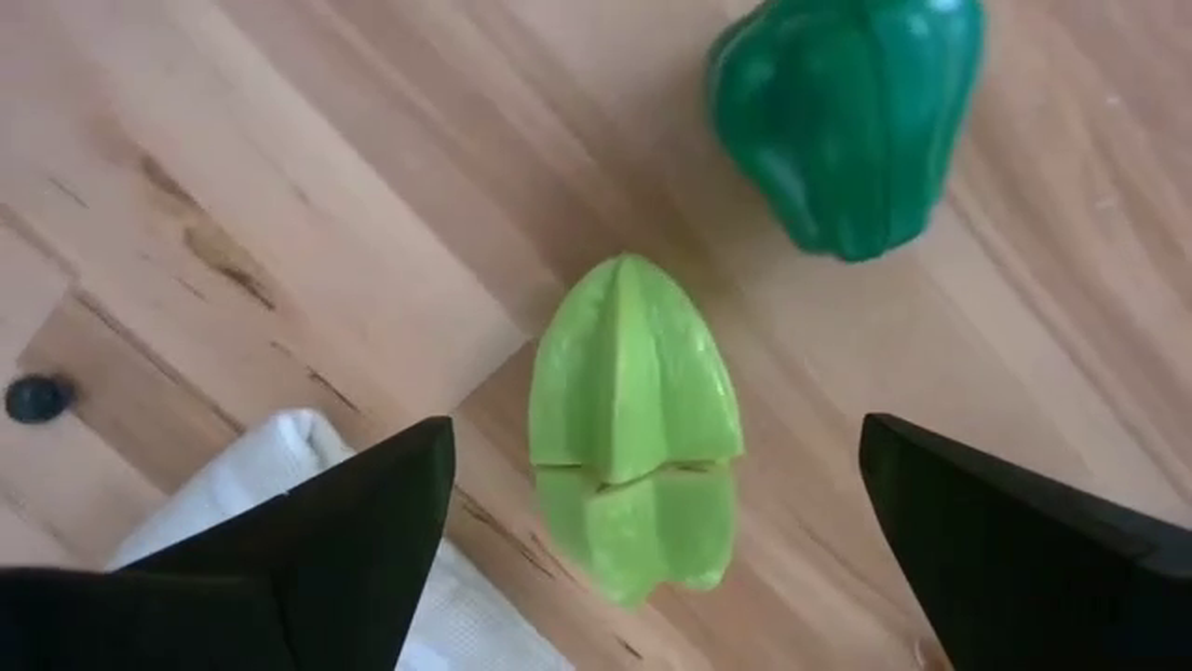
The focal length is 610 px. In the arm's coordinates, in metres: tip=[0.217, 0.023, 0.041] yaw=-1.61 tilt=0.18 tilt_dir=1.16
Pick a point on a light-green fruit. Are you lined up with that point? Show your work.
Light-green fruit: pixel (634, 429)
Going straight down, the gripper lands at: (674, 394)
Offset right in the image ~ -0.008 m
Offset up in the image ~ -0.006 m
Image right, in the arm's axes = (cos(yaw), sin(yaw)) = (cos(-1.61), sin(-1.61)) = (-0.039, -0.999)
Image up, in the arm's axes = (-sin(yaw), cos(yaw)) = (0.999, -0.039)
Move = offset right * image right + offset up * image up = -0.008 * (-0.039, -0.999) + (-0.006) * (0.999, -0.039) = (-0.006, 0.008) m
New position = tip + move = (0.217, 0.023) + (-0.006, 0.008) = (0.211, 0.031) m
Length of the move = sqrt((-0.006)**2 + 0.008**2) = 0.010 m
Lined up (within 0.02 m)? 0.010 < 0.02, so yes
